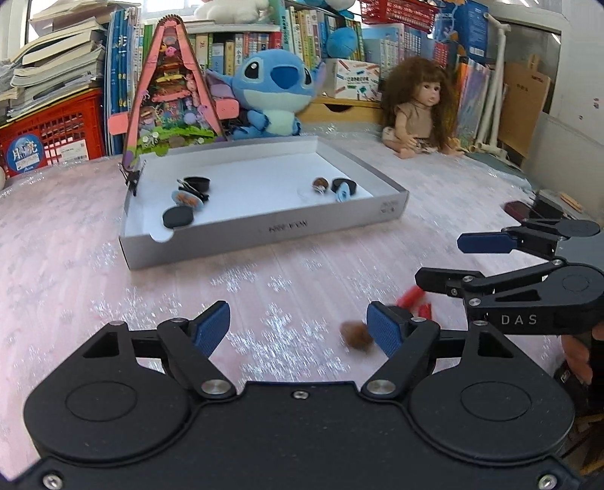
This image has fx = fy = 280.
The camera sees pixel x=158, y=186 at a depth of 337 millimetres.
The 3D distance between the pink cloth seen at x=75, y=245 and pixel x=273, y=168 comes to 293 millimetres.
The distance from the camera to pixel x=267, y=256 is 248 millimetres.
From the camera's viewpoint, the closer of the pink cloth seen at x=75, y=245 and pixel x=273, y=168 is the pink cloth seen at x=75, y=245.
